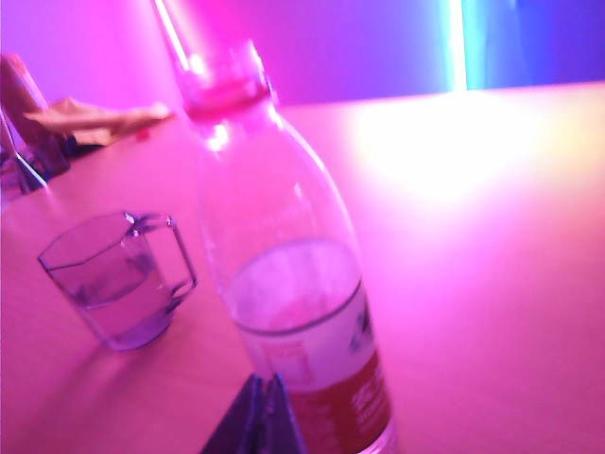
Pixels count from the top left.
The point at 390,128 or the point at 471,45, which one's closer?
point at 390,128
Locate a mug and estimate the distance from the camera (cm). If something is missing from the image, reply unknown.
114,284, 34.4cm
